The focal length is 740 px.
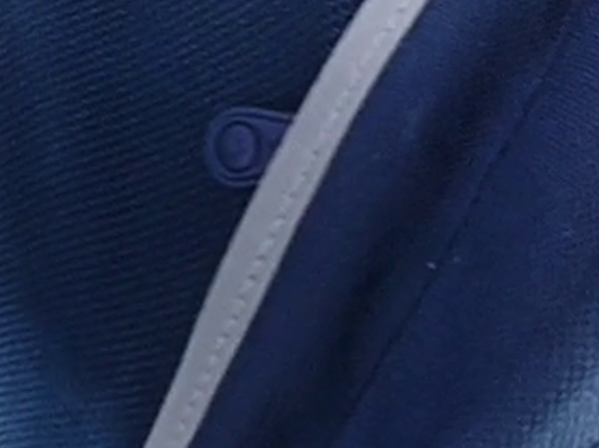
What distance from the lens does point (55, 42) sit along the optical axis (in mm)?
142

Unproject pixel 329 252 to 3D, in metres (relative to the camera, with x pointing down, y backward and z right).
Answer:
(0.005, -0.133, 0.005)

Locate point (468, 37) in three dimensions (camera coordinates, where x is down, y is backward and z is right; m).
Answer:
(-0.034, -0.131, 0.031)

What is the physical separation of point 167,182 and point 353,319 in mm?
44

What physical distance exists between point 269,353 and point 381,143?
0.043m

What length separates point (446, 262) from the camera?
0.411 feet

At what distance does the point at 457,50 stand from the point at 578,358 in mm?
65

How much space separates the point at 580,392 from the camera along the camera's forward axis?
0.086 m

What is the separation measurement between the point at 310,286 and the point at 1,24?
8.4 cm

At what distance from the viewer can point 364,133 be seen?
0.439 feet

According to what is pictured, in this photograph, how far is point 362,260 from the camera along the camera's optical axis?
0.431 feet

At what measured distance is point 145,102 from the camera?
0.140 m

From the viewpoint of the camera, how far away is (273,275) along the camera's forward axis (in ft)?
0.440

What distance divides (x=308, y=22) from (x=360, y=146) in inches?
1.00

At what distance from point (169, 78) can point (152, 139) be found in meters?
0.012

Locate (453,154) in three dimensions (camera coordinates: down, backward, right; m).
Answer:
(-0.012, -0.130, 0.027)

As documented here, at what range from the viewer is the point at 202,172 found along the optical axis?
13.9 centimetres

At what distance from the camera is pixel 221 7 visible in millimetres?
138
